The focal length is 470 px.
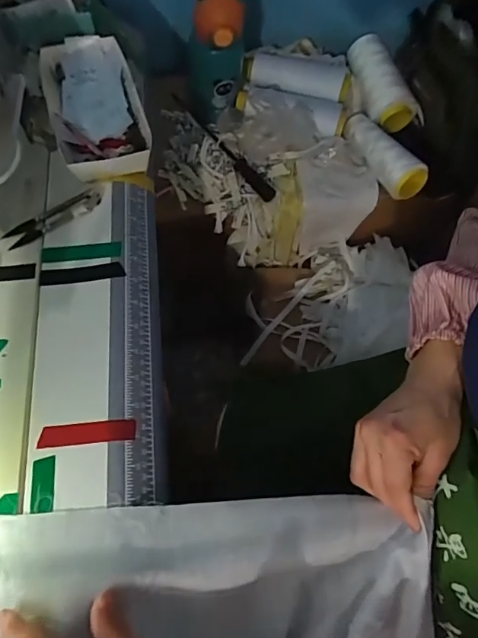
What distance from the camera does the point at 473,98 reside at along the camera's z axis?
0.67 m

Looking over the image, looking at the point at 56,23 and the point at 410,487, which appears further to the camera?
the point at 56,23

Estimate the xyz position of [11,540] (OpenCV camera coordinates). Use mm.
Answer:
(-168, 163, 346)

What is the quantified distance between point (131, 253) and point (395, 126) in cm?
56.2

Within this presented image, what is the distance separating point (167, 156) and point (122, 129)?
252 millimetres

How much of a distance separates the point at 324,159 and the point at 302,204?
10.0 cm

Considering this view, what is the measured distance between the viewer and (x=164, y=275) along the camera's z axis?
76.8 centimetres

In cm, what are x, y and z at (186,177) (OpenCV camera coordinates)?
(-8.3, -22.4, 74.6)

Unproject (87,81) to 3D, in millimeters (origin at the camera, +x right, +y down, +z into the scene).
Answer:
(-185, -289, 571)

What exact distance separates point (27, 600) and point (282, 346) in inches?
19.97

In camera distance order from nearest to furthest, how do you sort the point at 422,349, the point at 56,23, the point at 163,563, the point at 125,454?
the point at 163,563
the point at 125,454
the point at 422,349
the point at 56,23

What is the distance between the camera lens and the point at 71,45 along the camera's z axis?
22.25 inches

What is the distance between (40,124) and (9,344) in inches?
10.73

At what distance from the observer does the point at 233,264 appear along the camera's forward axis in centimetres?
79.2

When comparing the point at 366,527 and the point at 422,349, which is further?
the point at 422,349

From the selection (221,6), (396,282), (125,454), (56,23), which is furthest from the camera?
(396,282)

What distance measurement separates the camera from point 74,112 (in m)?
0.54

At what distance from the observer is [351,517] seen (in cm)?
38.6

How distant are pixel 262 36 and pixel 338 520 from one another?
0.99m

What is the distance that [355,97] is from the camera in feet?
2.71

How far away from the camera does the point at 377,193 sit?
0.74m

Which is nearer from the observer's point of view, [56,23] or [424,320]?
[424,320]

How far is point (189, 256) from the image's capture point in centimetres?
76.3
